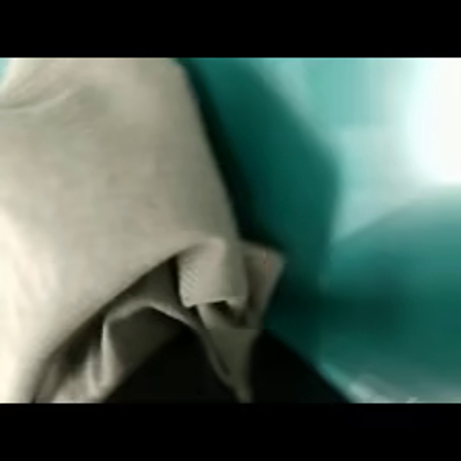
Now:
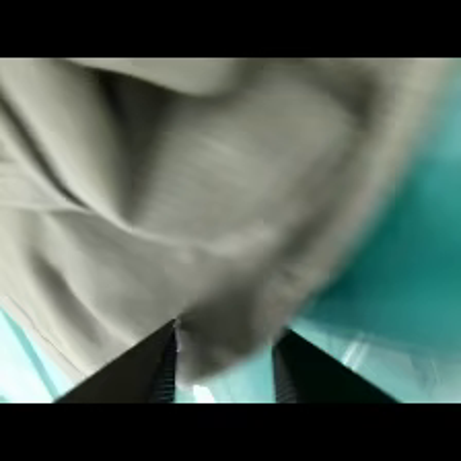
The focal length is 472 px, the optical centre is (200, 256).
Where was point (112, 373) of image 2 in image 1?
on the gripper
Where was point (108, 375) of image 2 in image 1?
on the gripper
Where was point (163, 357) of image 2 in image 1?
on the gripper
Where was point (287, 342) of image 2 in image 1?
on the gripper
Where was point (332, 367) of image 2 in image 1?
on the gripper
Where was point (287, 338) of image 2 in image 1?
on the gripper
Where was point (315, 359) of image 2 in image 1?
on the gripper
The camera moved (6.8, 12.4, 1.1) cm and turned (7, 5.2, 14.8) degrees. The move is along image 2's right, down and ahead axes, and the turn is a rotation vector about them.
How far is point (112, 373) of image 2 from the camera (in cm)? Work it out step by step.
Match in image 1: it moves with the camera, so can't triangulate
Depth by eye ≈ 12.0 cm
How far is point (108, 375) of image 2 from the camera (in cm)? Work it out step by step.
Match in image 1: it moves with the camera, so can't triangulate
Depth by eye ≈ 11.9 cm
